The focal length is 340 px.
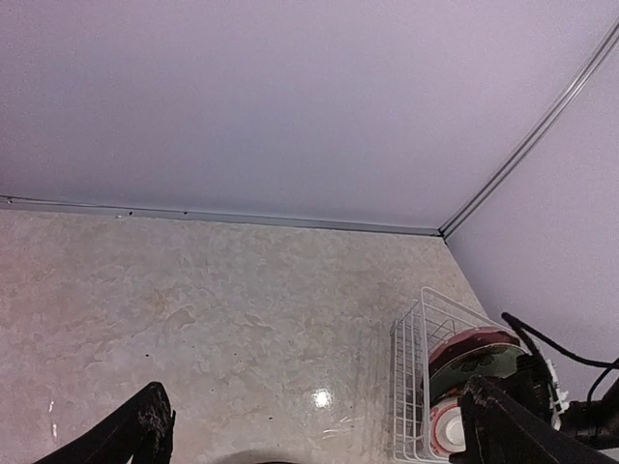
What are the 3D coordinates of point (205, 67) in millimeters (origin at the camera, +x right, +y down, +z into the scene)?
(-144, -227, 417)

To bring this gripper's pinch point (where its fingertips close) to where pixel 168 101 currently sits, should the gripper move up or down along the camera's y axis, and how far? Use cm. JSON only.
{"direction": "up", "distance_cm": 24.0}

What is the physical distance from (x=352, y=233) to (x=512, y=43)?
553mm

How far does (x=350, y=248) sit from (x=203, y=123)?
411mm

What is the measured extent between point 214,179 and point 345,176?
268 mm

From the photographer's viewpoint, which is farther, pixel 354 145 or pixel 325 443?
pixel 354 145

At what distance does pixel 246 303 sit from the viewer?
0.53 meters

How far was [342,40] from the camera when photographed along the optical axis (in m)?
0.45

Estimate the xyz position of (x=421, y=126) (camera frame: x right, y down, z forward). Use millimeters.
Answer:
(225, -217, 648)

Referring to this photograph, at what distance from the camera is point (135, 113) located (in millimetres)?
431

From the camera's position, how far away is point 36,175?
0.43 metres

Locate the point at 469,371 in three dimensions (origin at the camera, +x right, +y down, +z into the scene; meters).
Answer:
(0.259, 0.226, 0.484)

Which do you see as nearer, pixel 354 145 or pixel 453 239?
pixel 354 145

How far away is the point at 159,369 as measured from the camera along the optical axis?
0.39m

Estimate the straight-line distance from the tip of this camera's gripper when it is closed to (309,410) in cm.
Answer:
41.6

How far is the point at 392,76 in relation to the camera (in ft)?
1.74

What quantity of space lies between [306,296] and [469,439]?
0.52 m

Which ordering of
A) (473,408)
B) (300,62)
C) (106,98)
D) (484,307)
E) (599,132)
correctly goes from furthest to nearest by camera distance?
1. (484,307)
2. (599,132)
3. (300,62)
4. (106,98)
5. (473,408)

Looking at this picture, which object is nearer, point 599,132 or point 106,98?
point 106,98

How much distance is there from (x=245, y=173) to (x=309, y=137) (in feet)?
0.43

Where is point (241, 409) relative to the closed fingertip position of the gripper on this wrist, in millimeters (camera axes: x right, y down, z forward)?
(-94, 187, 318)

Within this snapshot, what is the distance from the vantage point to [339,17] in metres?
0.42

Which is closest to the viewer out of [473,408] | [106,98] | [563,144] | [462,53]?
[473,408]

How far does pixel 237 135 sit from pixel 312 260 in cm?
27.9

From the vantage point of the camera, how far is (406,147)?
0.69 metres

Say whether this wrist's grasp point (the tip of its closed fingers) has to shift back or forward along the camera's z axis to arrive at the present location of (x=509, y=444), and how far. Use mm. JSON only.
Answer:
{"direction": "back", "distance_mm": 31}

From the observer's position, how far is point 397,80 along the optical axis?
540 mm
